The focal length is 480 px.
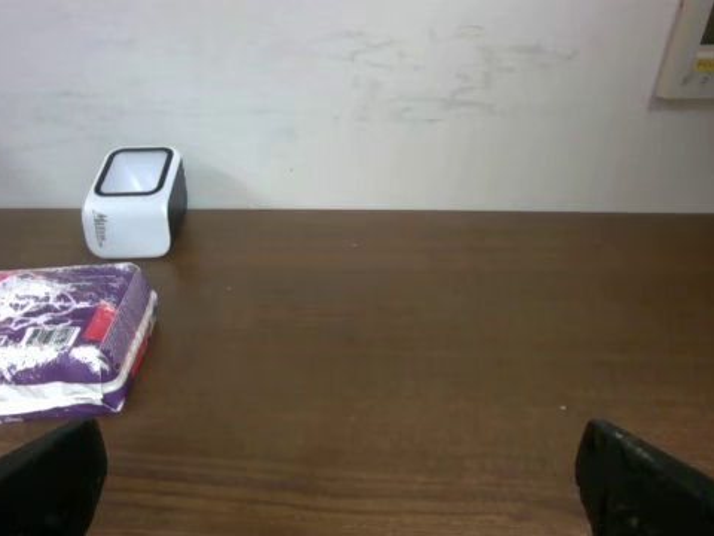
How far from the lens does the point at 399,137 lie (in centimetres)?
58.4

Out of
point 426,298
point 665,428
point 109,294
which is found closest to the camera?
point 665,428

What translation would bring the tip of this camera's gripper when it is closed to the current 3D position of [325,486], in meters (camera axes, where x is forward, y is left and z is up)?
(0.183, 0.015, -0.091)

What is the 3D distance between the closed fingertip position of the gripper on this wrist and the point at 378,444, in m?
0.223

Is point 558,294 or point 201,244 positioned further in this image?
point 201,244

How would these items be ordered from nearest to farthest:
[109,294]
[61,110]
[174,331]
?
[109,294] → [174,331] → [61,110]

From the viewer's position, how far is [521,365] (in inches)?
14.61

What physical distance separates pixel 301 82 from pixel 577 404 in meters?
0.433

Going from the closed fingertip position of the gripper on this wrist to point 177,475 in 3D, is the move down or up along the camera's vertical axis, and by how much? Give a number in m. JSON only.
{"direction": "down", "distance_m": 0.089}

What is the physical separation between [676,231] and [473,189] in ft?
0.787

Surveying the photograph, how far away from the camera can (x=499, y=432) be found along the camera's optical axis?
1.032 feet

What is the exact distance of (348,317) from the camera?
1.387 feet

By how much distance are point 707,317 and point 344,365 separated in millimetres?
321

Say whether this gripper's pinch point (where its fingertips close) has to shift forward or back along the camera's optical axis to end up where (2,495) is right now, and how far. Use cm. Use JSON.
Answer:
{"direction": "back", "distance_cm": 2.9}

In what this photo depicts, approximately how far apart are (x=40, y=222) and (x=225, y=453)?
471mm

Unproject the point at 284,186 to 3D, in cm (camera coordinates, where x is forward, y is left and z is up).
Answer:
(61.9, 9.3, 10.4)

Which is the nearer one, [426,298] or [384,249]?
[426,298]

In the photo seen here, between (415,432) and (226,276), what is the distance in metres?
0.259

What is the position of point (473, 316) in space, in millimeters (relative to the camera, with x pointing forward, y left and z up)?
(425, -101, -42)

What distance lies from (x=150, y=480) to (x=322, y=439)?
104 mm

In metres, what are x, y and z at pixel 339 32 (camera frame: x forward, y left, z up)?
(0.525, 0.019, 0.258)

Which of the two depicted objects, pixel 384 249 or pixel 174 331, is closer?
pixel 174 331

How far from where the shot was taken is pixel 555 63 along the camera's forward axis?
53.8 cm

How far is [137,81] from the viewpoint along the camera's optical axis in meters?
0.552

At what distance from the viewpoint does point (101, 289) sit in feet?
1.151

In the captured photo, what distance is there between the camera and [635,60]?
536 mm

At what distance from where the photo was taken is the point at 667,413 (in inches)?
13.05
